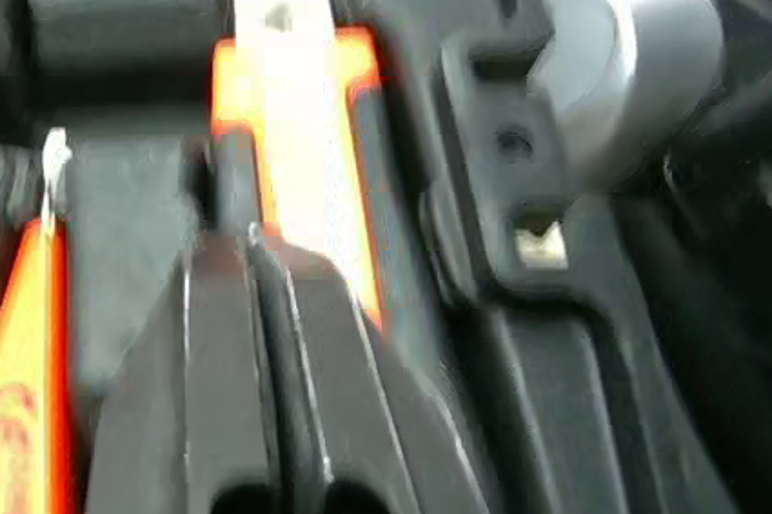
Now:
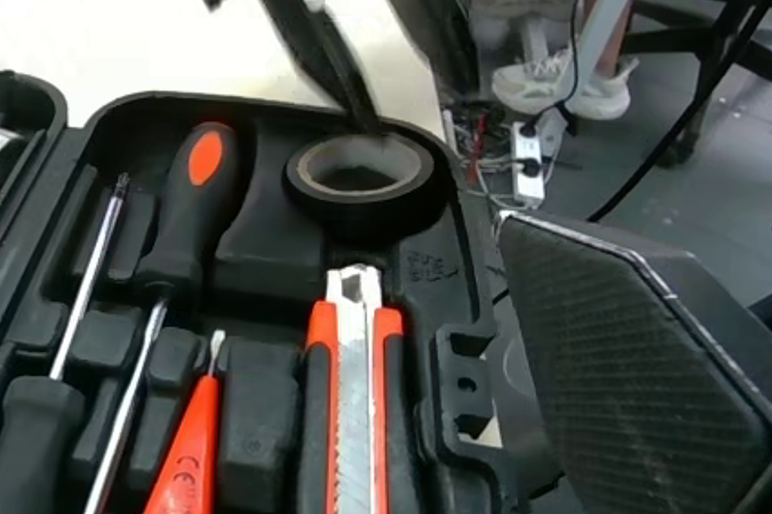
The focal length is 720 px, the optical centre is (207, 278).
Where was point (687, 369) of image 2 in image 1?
on the gripper
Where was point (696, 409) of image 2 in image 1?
on the gripper
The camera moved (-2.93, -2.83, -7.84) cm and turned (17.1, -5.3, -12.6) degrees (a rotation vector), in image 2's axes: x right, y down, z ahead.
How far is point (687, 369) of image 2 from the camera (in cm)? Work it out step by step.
Same point in image 1: it moves with the camera, so can't triangulate
Estimated depth ≈ 6.2 cm
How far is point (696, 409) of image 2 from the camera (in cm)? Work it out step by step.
Same point in image 1: it moves with the camera, so can't triangulate
Estimated depth ≈ 6.1 cm
